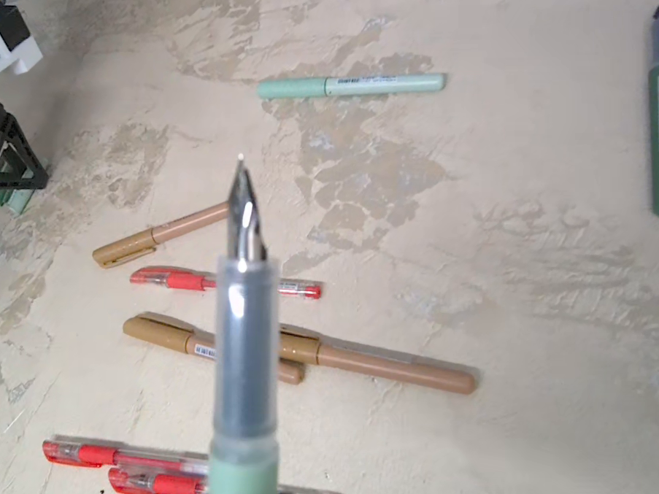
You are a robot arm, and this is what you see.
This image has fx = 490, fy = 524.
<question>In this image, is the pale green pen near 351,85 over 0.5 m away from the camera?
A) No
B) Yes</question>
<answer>A)</answer>
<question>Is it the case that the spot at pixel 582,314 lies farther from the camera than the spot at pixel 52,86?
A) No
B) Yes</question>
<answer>A)</answer>
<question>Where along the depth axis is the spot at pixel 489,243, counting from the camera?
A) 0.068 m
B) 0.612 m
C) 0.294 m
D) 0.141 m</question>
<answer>C)</answer>
